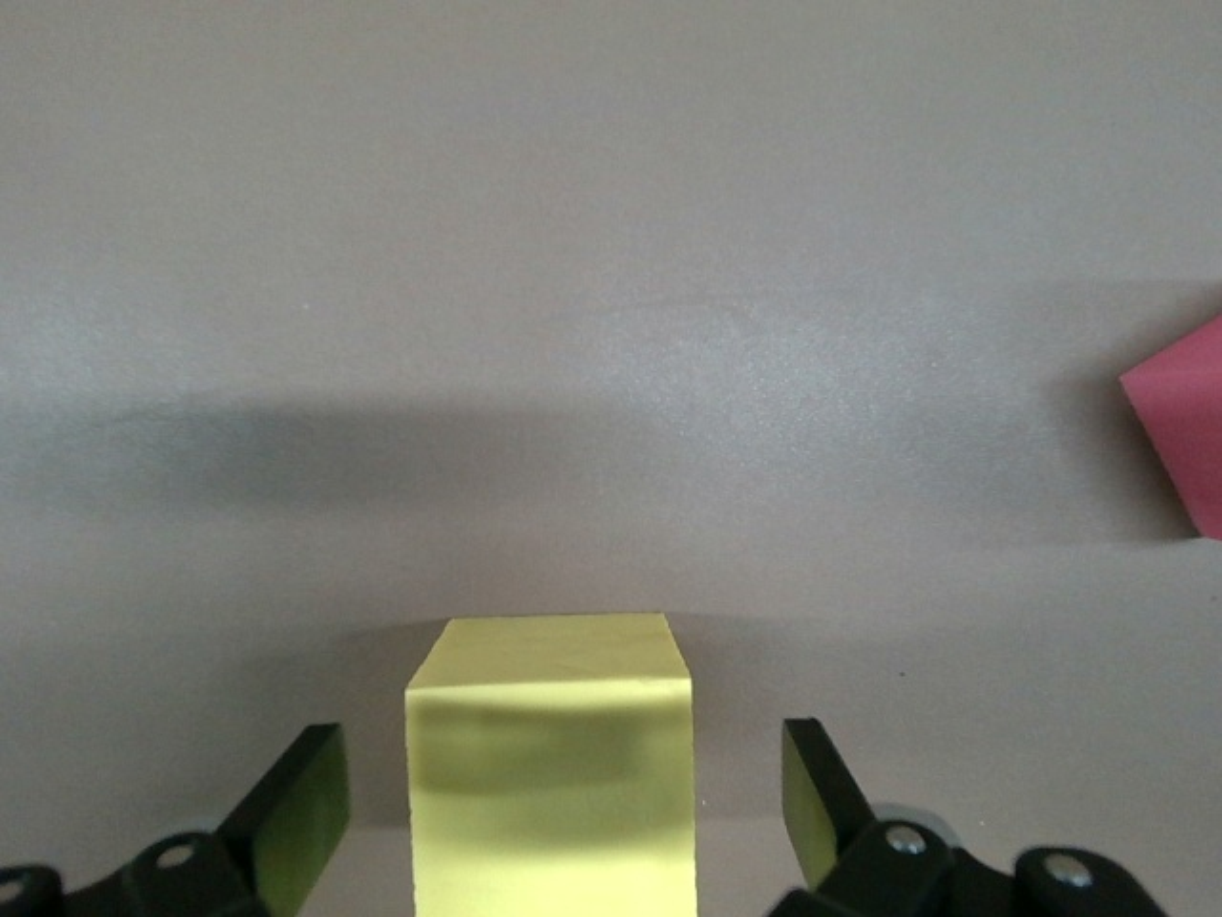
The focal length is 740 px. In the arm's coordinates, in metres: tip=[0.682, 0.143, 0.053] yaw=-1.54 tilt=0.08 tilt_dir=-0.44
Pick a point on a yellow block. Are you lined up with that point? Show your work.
Yellow block: pixel (550, 759)
Spot straight below the gripper: (567, 730)
Error right in the picture ≈ -0.003 m
Error up in the picture ≈ 0.000 m
Picture right, in the arm's axes = (cos(yaw), sin(yaw)) = (cos(-1.54), sin(-1.54)) = (0.031, -1.000)
Picture up, in the arm's axes = (-sin(yaw), cos(yaw)) = (1.000, 0.031)
Move = error right × picture right + error up × picture up = -0.003 × (0.031, -1.000) + 0.000 × (1.000, 0.031) = (0.000, 0.003) m
Goal = tip + move = (0.682, 0.143) + (0.000, 0.003) = (0.682, 0.146) m
Length of the move = √(0.000² + 0.003²) = 0.003 m
Lined up (within 0.02 m)? 0.003 < 0.02, so yes
